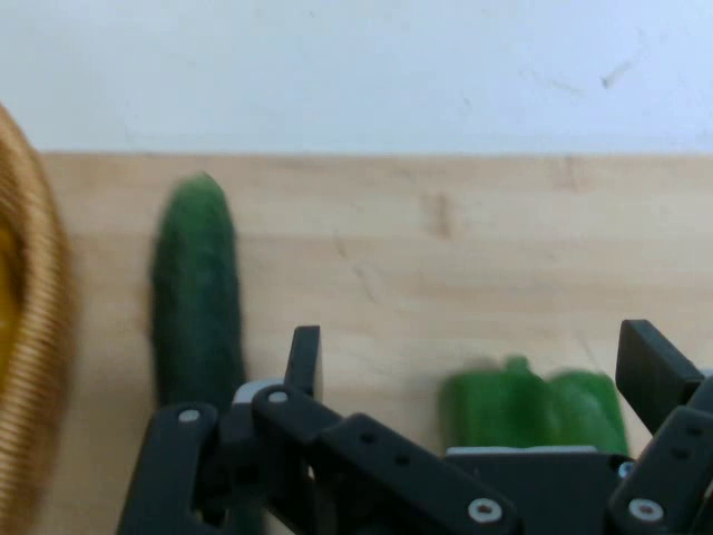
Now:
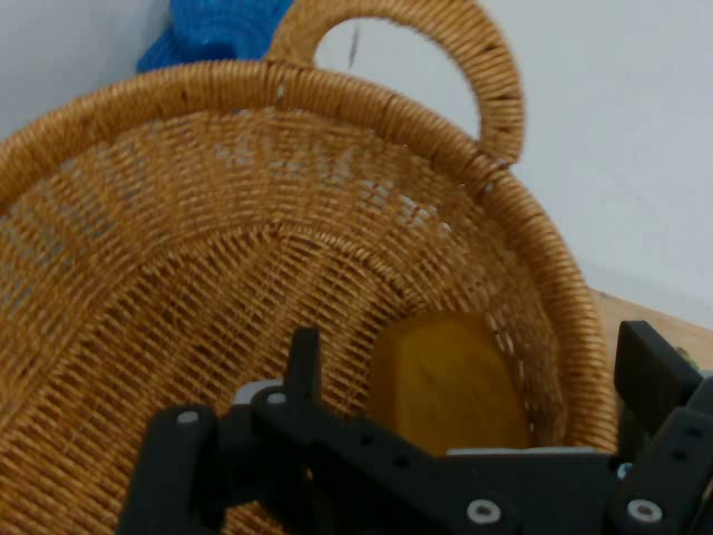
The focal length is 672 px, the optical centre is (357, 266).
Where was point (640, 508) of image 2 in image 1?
on the gripper
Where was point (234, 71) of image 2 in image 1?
out of view
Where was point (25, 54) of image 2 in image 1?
out of view
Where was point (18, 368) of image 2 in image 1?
out of view
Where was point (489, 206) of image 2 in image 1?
out of view
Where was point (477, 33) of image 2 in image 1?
out of view
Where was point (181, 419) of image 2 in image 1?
on the gripper
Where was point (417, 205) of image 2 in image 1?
out of view
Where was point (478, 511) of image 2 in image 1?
on the gripper
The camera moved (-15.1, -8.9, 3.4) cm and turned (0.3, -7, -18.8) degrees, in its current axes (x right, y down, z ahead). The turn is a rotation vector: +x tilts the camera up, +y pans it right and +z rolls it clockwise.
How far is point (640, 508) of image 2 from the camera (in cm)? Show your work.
Same point in image 1: it moves with the camera, so can't triangulate
Depth by eye ≈ 9.6 cm
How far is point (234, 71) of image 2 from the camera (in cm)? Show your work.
Same point in image 1: out of view, so can't triangulate
Depth by eye ≈ 28.9 cm
